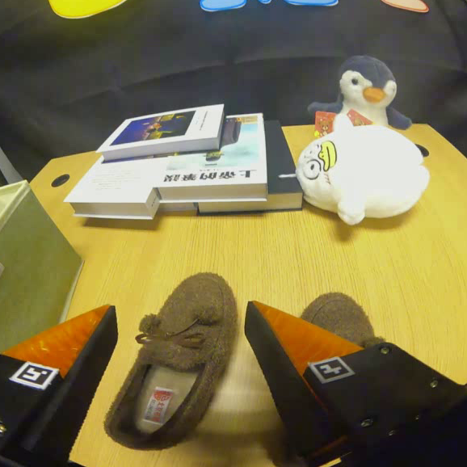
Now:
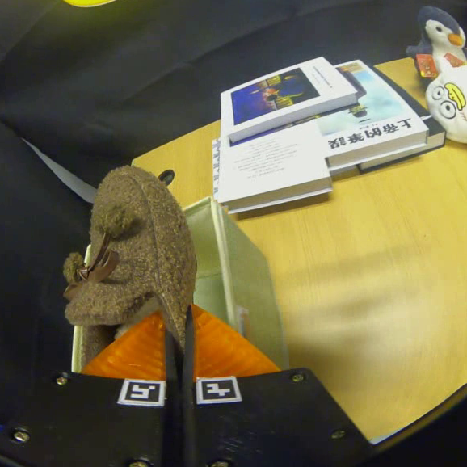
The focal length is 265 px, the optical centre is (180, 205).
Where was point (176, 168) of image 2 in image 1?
[72, 175]
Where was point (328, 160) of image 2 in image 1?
[157, 190]
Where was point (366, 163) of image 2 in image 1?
[201, 205]
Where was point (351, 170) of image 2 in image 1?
[186, 209]
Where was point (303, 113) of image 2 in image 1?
[163, 147]
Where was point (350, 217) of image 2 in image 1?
[163, 249]
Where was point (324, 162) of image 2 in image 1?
[152, 191]
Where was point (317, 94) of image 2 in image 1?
[183, 133]
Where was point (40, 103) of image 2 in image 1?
[1, 86]
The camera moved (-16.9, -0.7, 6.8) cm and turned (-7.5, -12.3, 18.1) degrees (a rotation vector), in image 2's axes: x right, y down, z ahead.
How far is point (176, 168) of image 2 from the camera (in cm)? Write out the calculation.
Match in image 1: (72, 175)
Lens distortion: too large to triangulate
Estimated depth ≈ 62.3 cm
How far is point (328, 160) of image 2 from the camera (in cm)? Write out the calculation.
Match in image 1: (157, 190)
Lens distortion: too large to triangulate
Estimated depth ≈ 31.8 cm
